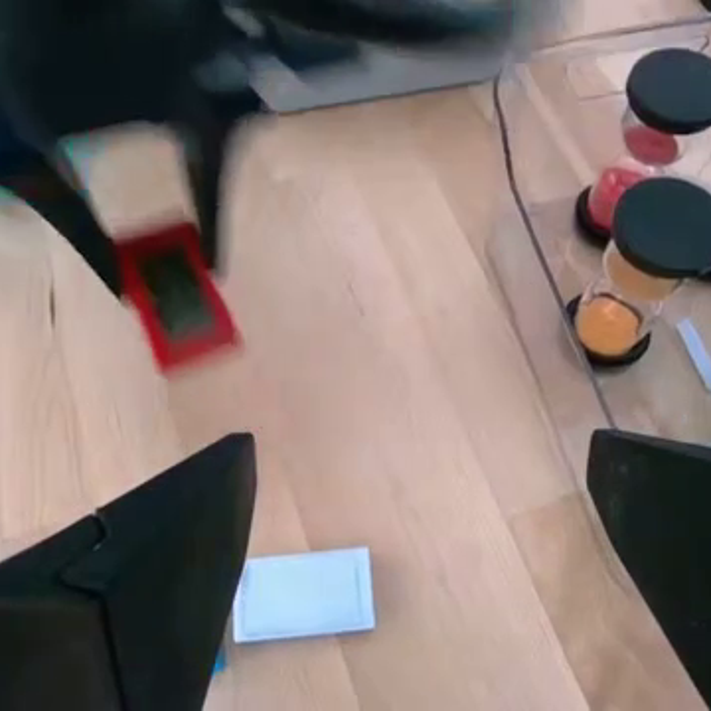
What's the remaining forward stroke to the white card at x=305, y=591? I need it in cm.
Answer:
13.2 cm
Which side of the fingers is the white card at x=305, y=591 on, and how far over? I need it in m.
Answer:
Left 0.040 m
